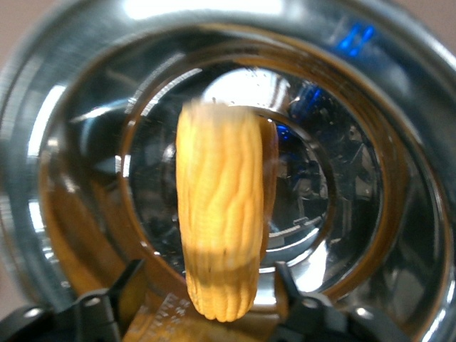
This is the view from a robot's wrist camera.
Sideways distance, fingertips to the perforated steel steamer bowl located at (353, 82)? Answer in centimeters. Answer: 6.7 centimeters right
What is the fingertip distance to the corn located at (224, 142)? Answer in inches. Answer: approximately 3.2 inches
